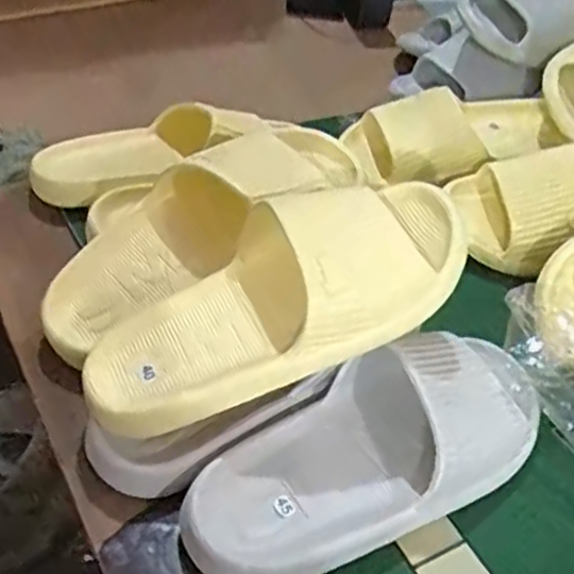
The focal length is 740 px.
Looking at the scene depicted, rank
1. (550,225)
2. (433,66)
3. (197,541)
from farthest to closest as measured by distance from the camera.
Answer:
(433,66) → (550,225) → (197,541)

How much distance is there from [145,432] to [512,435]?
9.06 inches

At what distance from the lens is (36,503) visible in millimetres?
704

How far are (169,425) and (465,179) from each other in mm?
372

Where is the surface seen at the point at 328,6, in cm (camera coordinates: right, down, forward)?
(5.7, -38.0, 101.4)

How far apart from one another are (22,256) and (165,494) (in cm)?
23.9

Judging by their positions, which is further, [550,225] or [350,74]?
[350,74]

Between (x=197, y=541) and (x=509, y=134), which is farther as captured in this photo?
(x=509, y=134)

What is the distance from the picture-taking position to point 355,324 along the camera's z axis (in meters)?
0.423

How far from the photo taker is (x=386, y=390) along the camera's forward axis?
0.484 m

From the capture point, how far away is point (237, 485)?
0.418 m

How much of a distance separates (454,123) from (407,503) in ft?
1.230

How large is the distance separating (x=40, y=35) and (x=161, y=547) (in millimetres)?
752

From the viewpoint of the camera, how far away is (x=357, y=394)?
47.4 centimetres

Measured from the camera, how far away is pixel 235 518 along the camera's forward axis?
404mm

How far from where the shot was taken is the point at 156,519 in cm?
42.9

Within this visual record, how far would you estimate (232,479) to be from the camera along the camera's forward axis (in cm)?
41.9

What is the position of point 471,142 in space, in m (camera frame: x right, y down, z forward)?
(0.166, -0.129, 0.672)

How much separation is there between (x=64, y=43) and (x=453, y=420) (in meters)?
0.772

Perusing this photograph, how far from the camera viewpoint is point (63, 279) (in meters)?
0.507

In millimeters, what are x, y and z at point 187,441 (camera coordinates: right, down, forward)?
(-60, 94, 448)

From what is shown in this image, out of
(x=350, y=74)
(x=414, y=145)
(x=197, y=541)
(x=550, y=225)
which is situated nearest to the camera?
(x=197, y=541)

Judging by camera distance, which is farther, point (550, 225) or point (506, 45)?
point (506, 45)
